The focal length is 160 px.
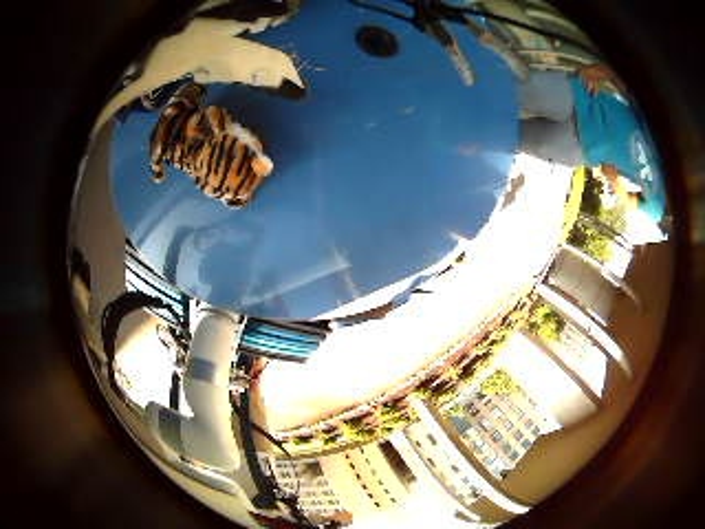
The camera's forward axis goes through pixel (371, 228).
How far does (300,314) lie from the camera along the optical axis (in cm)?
31.8

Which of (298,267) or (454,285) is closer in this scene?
(298,267)

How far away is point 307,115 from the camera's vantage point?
178mm

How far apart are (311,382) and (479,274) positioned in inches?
136.90

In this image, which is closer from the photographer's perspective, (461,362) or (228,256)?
(228,256)

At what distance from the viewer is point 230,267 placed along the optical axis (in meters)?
0.222

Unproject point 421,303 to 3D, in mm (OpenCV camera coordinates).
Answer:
(839, 872, 2404)

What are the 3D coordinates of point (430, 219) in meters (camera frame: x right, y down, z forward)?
(0.138, -0.057, 0.344)

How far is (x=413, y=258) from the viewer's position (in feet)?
1.225

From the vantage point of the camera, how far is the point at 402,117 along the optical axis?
0.740 ft

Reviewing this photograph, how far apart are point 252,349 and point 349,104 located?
592mm

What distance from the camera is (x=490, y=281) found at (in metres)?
3.164

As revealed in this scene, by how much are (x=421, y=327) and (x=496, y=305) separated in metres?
3.314

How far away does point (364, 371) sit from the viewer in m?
2.456

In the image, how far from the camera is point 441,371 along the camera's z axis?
12.516ft

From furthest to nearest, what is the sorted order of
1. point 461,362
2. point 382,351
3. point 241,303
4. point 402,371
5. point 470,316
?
point 461,362, point 470,316, point 402,371, point 382,351, point 241,303

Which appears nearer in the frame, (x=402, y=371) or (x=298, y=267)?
(x=298, y=267)

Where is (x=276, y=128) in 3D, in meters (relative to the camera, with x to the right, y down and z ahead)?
(-0.118, -0.153, 0.171)

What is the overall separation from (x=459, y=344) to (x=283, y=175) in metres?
5.286

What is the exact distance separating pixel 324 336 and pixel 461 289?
2977 millimetres

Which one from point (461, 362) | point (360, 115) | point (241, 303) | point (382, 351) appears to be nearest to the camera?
point (360, 115)

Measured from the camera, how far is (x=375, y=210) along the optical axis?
0.928 ft

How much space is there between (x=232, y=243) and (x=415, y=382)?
5.244 meters
